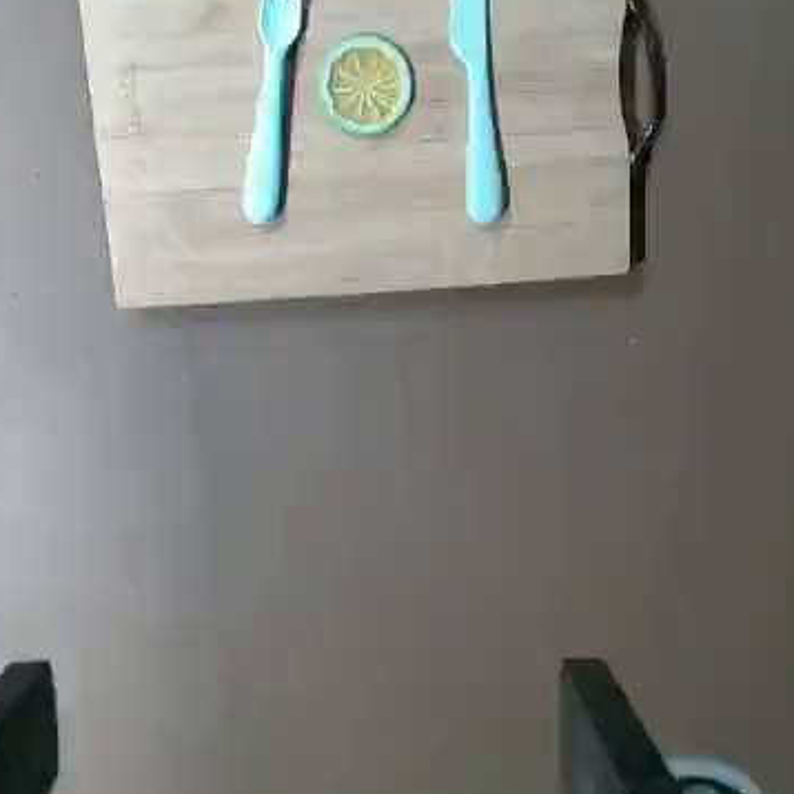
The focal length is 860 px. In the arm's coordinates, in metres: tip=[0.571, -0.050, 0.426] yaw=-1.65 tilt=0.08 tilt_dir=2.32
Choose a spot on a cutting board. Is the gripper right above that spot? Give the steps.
Cutting board: pixel (362, 242)
Spot straight below the gripper: (385, 339)
Error right in the image ≈ -0.014 m
Error up in the image ≈ 0.064 m
Image right, in the arm's axes = (cos(yaw), sin(yaw)) = (cos(-1.65), sin(-1.65)) = (-0.079, -0.997)
Image up, in the arm's axes = (-sin(yaw), cos(yaw)) = (0.997, -0.079)
Move = error right * image right + error up * image up = -0.014 * (-0.079, -0.997) + 0.064 * (0.997, -0.079) = (0.065, 0.009) m
New position = tip + move = (0.571, -0.050) + (0.065, 0.009) = (0.636, -0.041) m
Length of the move = sqrt(0.065^2 + 0.009^2) = 0.066 m
Lined up (within 0.02 m)? 0.066 >= 0.02, so no
